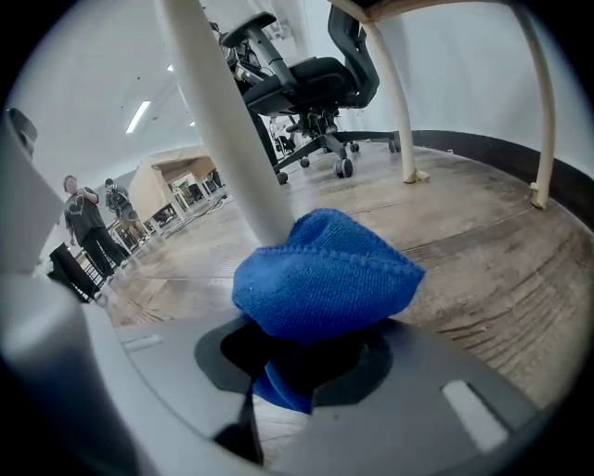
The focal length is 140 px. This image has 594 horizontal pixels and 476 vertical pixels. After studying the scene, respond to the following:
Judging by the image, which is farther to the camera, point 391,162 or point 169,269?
point 391,162

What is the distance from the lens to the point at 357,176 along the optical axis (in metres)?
0.427

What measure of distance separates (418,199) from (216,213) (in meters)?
0.916

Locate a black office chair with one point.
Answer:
(305, 74)

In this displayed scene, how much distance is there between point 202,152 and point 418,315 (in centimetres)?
232.5

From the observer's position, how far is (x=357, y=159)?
649 mm

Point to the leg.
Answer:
(228, 122)

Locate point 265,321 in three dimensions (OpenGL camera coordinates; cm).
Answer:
(-1.6, -4.5, -6.5)

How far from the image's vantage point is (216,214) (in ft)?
2.480

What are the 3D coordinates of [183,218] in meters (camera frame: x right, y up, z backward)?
(-1.230, 0.167, -1.286)

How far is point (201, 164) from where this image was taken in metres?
1.812

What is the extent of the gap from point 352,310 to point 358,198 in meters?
0.286

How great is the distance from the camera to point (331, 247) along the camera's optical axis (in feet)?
0.229

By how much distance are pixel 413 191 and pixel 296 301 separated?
0.326 meters

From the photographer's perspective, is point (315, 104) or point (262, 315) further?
point (315, 104)

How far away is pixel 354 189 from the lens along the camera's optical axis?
13.64 inches

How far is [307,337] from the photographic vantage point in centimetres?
6.4

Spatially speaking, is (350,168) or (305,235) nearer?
(305,235)

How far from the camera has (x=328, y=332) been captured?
6.1 centimetres

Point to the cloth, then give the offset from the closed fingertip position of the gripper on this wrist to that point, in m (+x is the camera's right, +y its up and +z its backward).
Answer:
[325, 278], offset (0.020, 0.032, 0.043)
